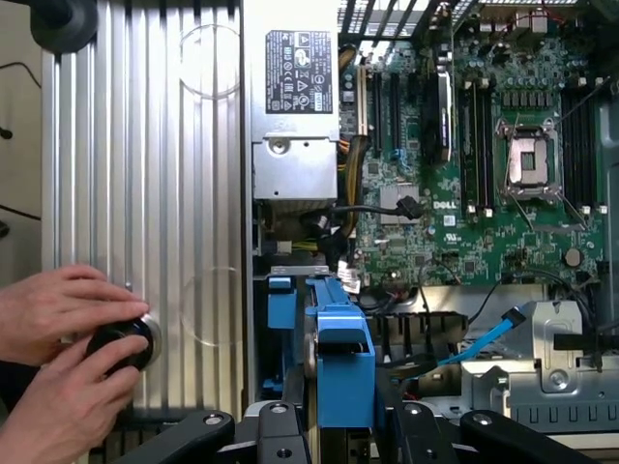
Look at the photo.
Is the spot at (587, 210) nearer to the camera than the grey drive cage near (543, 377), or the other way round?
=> the grey drive cage near (543, 377)
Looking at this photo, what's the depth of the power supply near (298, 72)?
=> approx. 28.5cm
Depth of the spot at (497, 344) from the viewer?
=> approx. 40.5cm
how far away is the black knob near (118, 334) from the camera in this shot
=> approx. 39.1cm
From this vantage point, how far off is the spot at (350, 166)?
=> approx. 35.2cm
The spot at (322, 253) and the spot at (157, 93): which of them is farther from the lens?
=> the spot at (157, 93)
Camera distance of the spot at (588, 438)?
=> approx. 28.7cm
